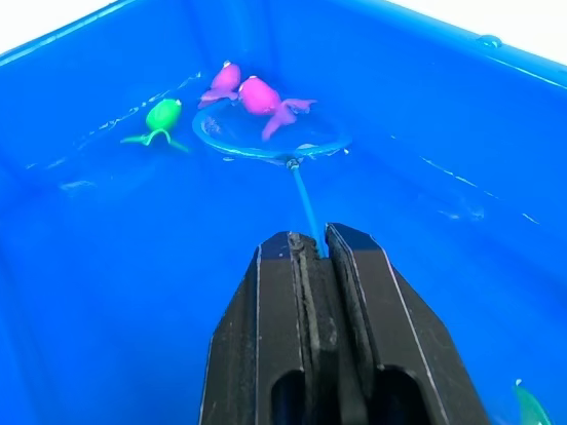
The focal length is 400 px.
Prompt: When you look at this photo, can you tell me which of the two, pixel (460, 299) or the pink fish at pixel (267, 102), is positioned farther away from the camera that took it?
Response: the pink fish at pixel (267, 102)

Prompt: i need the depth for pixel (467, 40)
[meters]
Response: approximately 0.136 meters

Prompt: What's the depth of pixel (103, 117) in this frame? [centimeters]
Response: approximately 22.6 centimeters

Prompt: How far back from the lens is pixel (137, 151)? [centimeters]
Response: approximately 23.1 centimeters

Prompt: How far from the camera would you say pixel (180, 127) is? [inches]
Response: approximately 9.2 inches

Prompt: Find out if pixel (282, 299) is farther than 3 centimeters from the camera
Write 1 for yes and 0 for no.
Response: 1

